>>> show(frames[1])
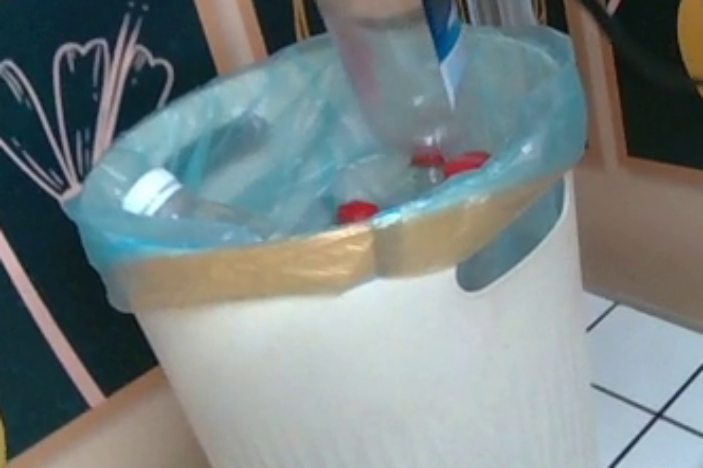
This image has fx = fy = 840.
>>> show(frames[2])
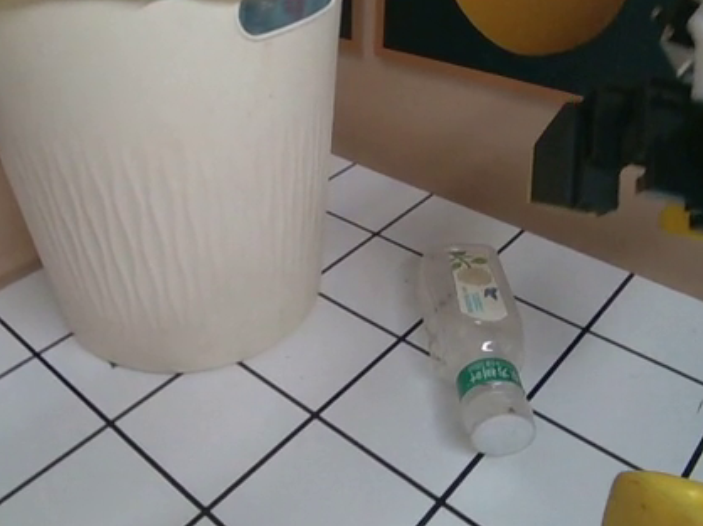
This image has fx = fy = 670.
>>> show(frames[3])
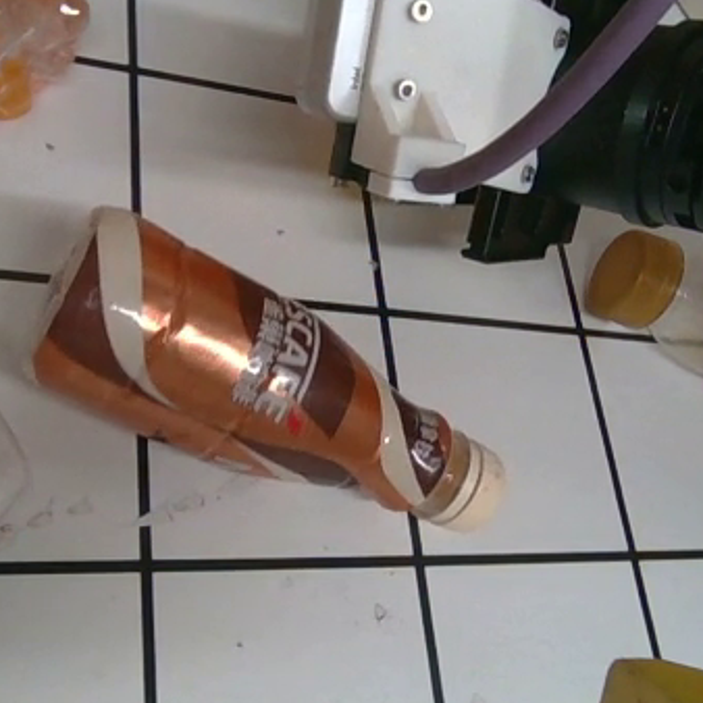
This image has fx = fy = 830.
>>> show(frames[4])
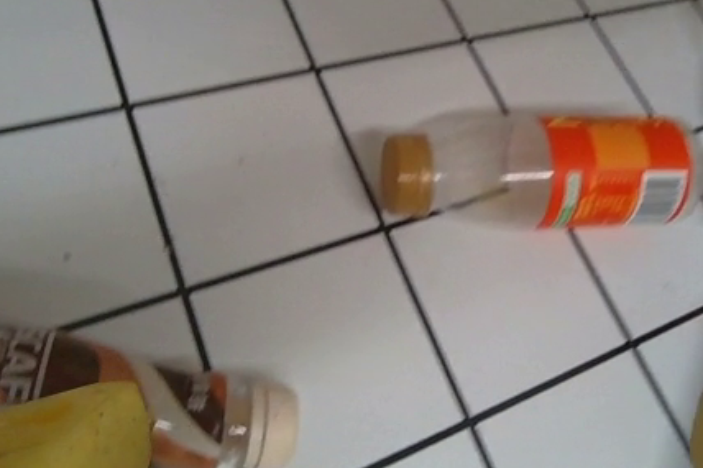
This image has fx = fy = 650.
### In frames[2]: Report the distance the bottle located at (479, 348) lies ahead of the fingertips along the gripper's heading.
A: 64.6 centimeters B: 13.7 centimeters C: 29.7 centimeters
C: 29.7 centimeters

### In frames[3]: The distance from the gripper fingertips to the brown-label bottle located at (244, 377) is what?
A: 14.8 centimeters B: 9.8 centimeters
A: 14.8 centimeters

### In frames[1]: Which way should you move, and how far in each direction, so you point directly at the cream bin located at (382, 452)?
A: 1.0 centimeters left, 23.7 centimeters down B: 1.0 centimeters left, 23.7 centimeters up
A: 1.0 centimeters left, 23.7 centimeters down

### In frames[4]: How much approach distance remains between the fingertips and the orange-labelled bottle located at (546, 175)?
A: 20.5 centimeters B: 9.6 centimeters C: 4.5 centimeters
A: 20.5 centimeters

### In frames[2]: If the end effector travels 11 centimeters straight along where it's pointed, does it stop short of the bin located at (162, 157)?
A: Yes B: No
A: Yes

